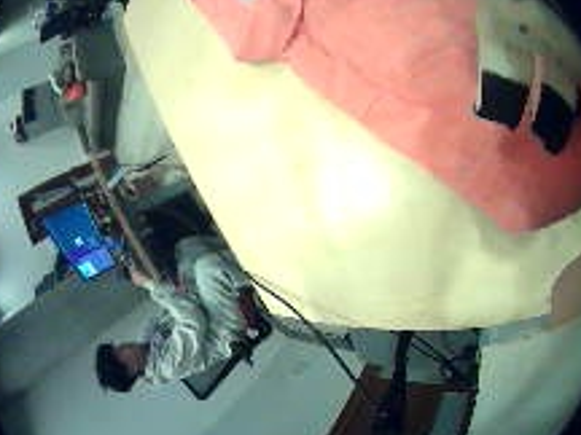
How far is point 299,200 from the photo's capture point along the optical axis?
0.742ft

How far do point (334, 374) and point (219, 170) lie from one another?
5.815 ft

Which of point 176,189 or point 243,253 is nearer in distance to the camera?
point 243,253

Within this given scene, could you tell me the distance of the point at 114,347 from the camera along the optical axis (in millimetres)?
652

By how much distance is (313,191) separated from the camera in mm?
213

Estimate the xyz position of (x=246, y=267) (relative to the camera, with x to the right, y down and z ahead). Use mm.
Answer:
(-82, 94, 364)

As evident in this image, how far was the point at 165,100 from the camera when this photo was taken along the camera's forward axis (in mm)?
278

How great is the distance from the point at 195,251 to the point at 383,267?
1.01m

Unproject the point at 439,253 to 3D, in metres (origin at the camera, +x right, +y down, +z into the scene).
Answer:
(0.141, 0.033, 0.164)

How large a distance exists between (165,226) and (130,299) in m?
0.95

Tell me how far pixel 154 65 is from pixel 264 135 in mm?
278

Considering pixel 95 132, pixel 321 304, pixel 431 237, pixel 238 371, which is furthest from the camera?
pixel 95 132

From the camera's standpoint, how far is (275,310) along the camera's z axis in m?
0.37

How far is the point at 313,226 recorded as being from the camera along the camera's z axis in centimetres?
23.3

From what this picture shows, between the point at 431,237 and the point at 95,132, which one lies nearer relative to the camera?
the point at 431,237

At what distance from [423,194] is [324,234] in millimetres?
113

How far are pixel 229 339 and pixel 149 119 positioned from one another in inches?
90.01

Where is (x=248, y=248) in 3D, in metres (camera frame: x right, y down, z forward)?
(-0.069, 0.052, 0.329)

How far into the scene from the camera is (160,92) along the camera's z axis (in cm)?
27.6

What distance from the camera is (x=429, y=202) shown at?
154mm

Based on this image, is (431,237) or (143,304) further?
(143,304)

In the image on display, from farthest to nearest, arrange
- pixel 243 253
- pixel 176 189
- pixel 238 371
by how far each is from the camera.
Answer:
pixel 238 371
pixel 176 189
pixel 243 253

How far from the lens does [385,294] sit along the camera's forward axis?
21.7cm
